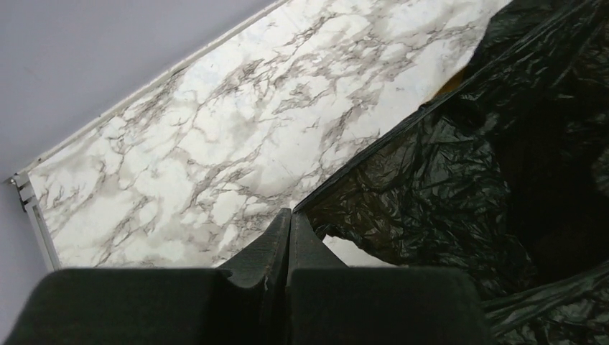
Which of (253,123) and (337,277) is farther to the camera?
(253,123)

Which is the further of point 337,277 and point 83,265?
point 83,265

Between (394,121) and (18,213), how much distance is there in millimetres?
638

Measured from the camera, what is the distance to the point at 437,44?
475 millimetres

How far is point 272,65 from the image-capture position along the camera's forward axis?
1.656 feet

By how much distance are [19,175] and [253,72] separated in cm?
44.1

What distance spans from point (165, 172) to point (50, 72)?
205mm

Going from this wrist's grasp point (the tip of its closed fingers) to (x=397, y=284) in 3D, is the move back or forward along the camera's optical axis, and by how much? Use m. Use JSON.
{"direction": "back", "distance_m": 0.116}

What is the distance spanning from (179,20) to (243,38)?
10.2 cm

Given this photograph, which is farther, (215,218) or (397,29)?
(397,29)

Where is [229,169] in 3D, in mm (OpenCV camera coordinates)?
(-118, -9, 470)

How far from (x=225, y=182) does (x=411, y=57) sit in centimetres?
34.2

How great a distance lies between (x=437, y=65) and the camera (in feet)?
1.531

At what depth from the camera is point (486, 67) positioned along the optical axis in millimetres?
195

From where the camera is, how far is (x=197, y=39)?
523mm

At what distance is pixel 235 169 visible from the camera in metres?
0.469

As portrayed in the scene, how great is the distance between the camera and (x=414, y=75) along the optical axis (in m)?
0.468

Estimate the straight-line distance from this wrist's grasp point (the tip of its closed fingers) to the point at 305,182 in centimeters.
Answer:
30.1

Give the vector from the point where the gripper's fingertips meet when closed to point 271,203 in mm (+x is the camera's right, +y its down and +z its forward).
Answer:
(-45, 21, 300)

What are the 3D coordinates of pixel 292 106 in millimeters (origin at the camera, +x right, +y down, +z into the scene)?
(-23, -108, 482)

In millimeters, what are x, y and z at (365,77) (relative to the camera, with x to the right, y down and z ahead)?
(90, -151, 477)

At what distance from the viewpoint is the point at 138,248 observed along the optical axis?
45.9cm

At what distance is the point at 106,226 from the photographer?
0.475 meters

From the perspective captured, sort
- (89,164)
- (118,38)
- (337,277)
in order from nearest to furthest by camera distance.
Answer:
1. (337,277)
2. (118,38)
3. (89,164)

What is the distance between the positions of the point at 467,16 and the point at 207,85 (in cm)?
42.9

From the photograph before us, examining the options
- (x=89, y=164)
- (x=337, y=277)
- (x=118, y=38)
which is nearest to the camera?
(x=337, y=277)

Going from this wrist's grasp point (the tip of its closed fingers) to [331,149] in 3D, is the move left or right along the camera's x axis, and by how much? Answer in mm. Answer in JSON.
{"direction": "right", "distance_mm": 42}
